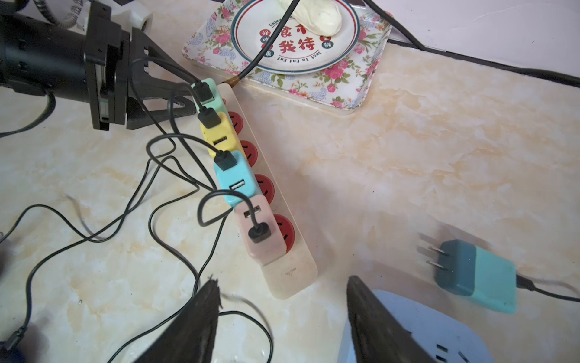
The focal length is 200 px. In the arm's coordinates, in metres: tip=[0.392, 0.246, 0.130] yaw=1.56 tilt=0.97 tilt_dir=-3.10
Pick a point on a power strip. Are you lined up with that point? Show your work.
Power strip: pixel (291, 276)
Going straight down, the gripper lands at: (290, 292)
Offset right in the image ≈ 0.001 m
Offset up in the image ≈ 0.011 m
Image right, in the arm's axes = (cos(yaw), sin(yaw)) = (cos(1.56), sin(1.56)) = (0.011, 1.000)
Image up, in the arm's axes = (-sin(yaw), cos(yaw)) = (-1.000, 0.011)
Move = offset right · image right + offset up · image up = 0.001 · (0.011, 1.000) + 0.011 · (-1.000, 0.011) = (-0.011, 0.001) m
Target = tip + move = (0.392, 0.246) + (-0.011, 0.001) = (0.381, 0.247) m
Length of the move = √((-0.011)² + 0.001²) = 0.011 m
Lined up (within 0.02 m)? 0.011 < 0.02, so yes
